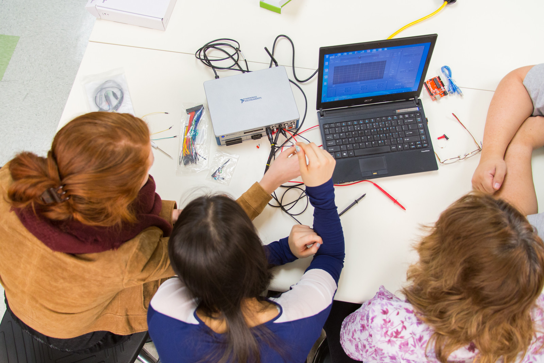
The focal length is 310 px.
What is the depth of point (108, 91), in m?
1.06
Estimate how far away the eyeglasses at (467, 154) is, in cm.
99.2
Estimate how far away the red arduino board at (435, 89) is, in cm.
104.7
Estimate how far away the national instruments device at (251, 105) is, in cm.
97.6
